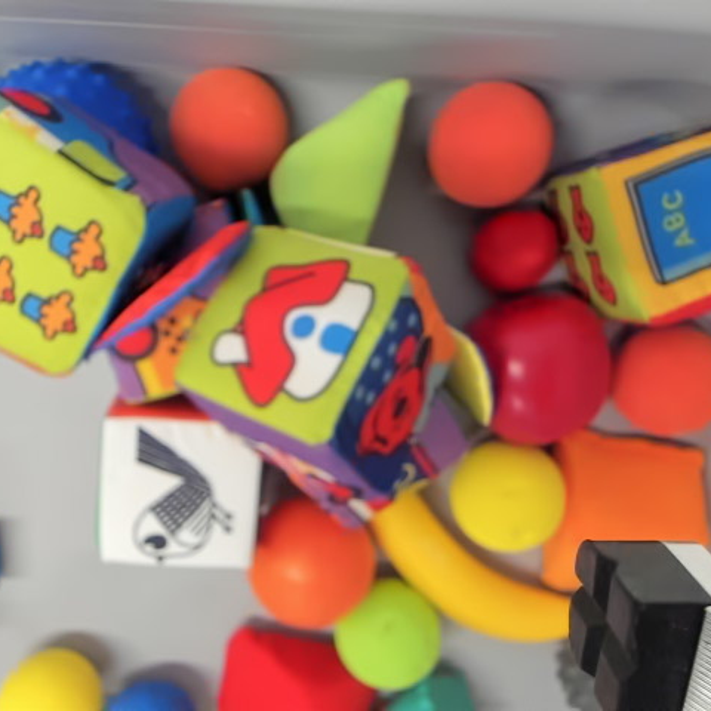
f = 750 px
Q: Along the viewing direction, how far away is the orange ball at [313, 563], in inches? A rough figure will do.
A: 15 in
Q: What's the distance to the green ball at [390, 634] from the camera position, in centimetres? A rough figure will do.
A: 41 cm
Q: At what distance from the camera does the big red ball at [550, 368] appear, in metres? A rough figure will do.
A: 0.36 m
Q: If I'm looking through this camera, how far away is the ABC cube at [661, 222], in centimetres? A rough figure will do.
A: 35 cm
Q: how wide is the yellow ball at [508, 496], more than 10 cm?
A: no
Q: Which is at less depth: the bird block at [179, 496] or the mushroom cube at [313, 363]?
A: the mushroom cube
